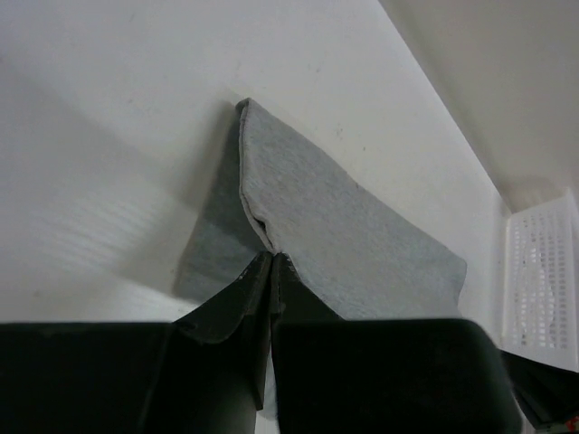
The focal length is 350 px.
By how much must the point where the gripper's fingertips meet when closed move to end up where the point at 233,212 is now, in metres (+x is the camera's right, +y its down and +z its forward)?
(-0.029, -0.023, 0.094)

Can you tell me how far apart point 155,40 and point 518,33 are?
0.460 meters

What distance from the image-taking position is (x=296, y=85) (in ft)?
0.991

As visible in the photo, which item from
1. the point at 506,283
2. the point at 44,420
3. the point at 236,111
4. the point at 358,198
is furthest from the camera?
the point at 506,283

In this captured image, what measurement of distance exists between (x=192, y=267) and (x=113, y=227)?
52 millimetres

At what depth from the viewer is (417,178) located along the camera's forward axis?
1.454 ft

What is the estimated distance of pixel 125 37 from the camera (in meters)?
0.204

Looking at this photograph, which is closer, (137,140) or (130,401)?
(130,401)

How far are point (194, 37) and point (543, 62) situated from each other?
47.8cm

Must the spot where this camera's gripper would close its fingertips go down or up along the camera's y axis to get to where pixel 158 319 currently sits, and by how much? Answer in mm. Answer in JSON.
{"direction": "down", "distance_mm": 39}

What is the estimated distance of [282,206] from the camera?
0.875 ft

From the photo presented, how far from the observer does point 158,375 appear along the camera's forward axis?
0.031 m

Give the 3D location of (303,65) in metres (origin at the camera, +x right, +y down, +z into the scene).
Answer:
(0.018, -0.139, 0.312)

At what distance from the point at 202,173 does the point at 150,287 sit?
0.259 ft

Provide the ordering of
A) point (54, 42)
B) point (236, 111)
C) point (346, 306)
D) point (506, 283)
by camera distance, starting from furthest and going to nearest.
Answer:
point (506, 283)
point (346, 306)
point (236, 111)
point (54, 42)

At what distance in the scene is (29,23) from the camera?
0.562 ft

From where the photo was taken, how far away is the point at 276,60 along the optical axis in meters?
0.289

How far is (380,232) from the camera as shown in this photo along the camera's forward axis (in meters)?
0.363

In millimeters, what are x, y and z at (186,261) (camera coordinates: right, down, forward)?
(-59, 24, 216)

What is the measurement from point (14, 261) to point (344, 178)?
0.256 metres

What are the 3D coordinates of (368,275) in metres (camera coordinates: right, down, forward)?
(0.082, 0.051, 0.335)

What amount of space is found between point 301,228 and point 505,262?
1.853 feet

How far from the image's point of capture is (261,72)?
10.86 inches

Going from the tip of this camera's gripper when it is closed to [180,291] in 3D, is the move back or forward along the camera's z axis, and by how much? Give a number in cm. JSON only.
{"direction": "forward", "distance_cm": 6.2}

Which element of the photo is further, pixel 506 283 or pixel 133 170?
pixel 506 283

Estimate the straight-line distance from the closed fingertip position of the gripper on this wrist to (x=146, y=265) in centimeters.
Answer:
8.8

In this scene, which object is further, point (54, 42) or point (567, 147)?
point (567, 147)
